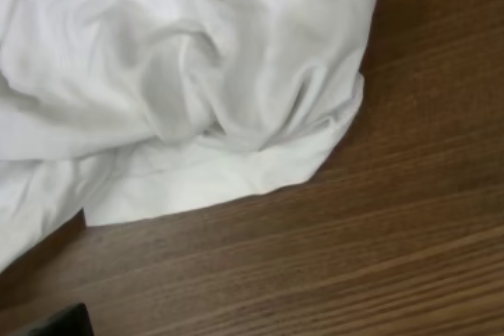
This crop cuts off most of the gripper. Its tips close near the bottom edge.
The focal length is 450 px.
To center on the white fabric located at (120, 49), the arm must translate left.
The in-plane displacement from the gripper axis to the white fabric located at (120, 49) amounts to 98 millimetres left and 30 millimetres up.
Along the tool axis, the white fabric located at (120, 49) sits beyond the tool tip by 149 millimetres.
